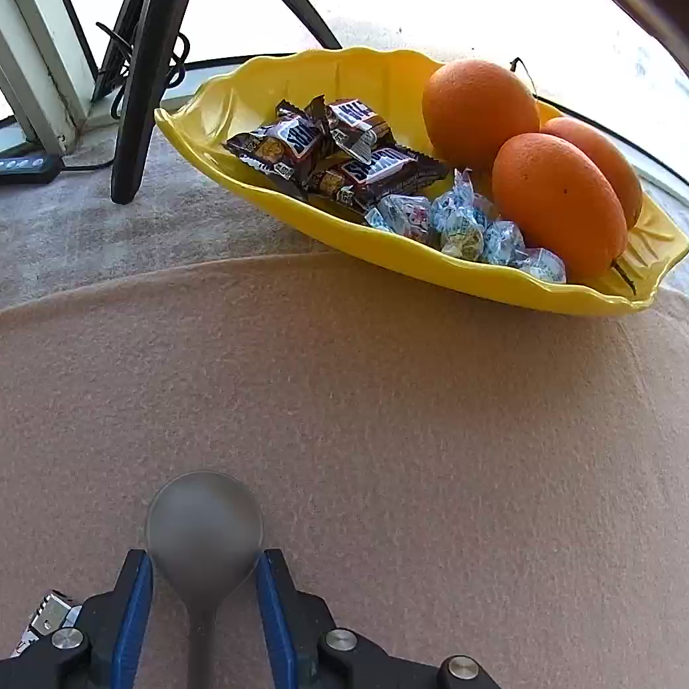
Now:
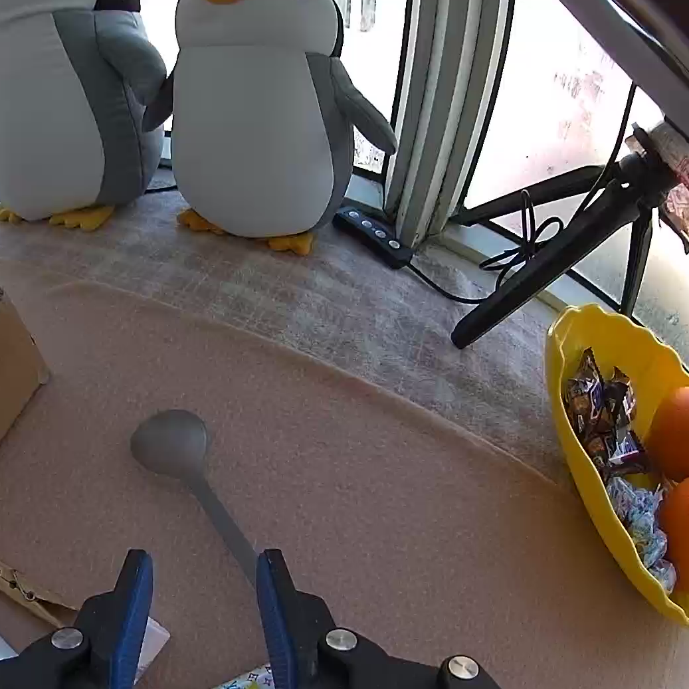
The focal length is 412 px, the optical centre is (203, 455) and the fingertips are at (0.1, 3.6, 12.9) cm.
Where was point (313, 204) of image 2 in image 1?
out of view
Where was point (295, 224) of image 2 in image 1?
out of view
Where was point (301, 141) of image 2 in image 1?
out of view
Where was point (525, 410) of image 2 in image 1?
[230, 206]
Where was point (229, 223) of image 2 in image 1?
out of view
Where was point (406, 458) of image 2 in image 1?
[76, 352]
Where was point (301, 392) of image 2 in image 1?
out of view
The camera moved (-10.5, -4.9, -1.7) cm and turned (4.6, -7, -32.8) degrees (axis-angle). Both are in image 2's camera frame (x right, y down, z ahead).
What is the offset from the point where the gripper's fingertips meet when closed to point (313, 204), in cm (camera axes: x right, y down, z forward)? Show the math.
Same point in image 1: out of view, so can't triangulate
Depth by eye ≈ 22.5 cm
Right of the camera ≈ 7.1 cm
Down from the camera ≈ -16.4 cm
Offset = (right, down, depth) - fingertips = (7.1, -16.4, 22.5) - (0.1, 3.6, 12.9) = (7.0, -20.0, 9.6) cm
If I closed now, would that point be between the fingertips? no
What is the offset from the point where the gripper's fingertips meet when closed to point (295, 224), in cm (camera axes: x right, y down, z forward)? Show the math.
Same point in image 1: out of view, so can't triangulate
Depth by eye ≈ 24.1 cm
Right of the camera ≈ 6.2 cm
Down from the camera ≈ -15.6 cm
Offset = (right, down, depth) - fingertips = (6.2, -15.6, 24.1) - (0.1, 3.6, 12.9) = (6.1, -19.2, 11.2) cm
If I closed now, would that point be between the fingertips? no
